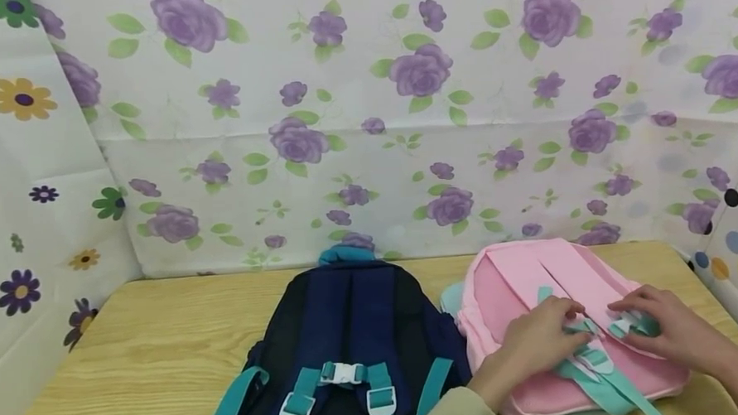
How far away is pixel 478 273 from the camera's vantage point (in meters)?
0.647

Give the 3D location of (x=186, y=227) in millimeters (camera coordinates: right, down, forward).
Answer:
(-295, 34, 722)

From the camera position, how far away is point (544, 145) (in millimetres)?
614

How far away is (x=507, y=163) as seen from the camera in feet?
2.090

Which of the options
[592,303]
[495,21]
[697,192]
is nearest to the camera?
[495,21]

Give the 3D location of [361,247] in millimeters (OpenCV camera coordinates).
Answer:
(-13, 80, 753)

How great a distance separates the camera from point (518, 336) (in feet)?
1.581

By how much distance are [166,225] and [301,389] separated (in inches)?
14.72

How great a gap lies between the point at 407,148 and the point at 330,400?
388mm

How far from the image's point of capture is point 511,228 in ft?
2.378

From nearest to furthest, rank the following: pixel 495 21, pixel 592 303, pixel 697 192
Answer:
pixel 495 21, pixel 592 303, pixel 697 192

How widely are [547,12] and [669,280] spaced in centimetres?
53.5

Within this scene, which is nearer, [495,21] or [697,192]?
[495,21]

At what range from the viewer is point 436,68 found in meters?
0.550

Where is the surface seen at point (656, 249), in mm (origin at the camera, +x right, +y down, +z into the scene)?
(535, 89, 702)

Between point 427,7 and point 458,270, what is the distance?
0.464 metres

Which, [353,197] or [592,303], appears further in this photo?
[353,197]

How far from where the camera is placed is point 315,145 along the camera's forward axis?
631mm

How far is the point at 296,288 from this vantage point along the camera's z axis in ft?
2.195

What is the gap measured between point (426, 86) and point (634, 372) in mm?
508

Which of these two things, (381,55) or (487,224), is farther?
(487,224)

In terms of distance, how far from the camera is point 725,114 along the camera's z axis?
534 millimetres

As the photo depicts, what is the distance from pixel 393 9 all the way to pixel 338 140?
0.221 metres
